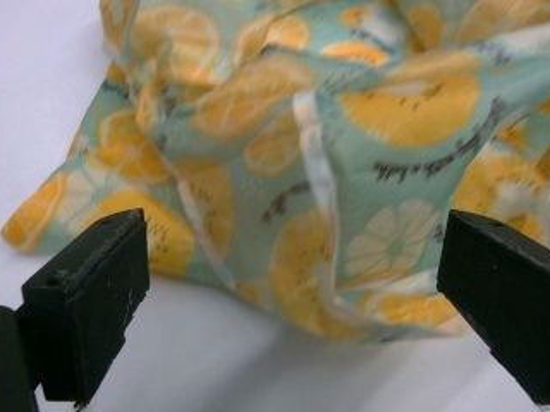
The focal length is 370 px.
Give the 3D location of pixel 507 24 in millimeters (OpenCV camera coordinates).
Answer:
(118, -92, 192)

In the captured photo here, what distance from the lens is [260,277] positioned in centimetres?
13.4

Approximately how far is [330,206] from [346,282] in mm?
47

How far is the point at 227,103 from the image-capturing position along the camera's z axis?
0.462 ft

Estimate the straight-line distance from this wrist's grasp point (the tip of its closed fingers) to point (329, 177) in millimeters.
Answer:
21

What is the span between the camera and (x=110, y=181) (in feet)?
0.541

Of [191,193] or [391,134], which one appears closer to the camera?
[391,134]

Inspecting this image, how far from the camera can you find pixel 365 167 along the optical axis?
0.409ft

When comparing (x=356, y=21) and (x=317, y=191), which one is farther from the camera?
(x=356, y=21)

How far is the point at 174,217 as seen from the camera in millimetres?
159

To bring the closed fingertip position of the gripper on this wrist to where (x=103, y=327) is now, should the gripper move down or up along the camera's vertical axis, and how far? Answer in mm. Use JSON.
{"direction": "down", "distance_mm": 17}

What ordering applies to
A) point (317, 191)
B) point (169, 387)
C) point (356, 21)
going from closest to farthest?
1. point (317, 191)
2. point (169, 387)
3. point (356, 21)

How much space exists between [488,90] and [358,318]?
0.296ft

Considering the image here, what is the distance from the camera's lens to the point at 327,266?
4.60 inches

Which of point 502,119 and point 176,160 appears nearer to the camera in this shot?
point 502,119

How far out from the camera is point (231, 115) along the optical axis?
0.451 feet

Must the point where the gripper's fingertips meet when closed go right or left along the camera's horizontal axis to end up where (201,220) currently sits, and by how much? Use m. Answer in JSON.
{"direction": "left", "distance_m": 0.036}

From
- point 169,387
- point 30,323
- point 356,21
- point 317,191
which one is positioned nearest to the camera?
point 30,323

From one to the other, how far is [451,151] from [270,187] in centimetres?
6.3

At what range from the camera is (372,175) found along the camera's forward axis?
0.126m

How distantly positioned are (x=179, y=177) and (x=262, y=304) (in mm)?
66

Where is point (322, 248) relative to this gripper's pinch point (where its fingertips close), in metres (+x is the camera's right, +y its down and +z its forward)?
(0.009, 0.006, 0.004)

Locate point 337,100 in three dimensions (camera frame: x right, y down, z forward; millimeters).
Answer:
(21, -36, 128)

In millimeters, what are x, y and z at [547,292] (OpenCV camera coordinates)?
(49, 16, 68)

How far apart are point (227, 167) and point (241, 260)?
0.035 meters

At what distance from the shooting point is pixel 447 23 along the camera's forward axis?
8.54 inches

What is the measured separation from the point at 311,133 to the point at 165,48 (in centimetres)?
8.6
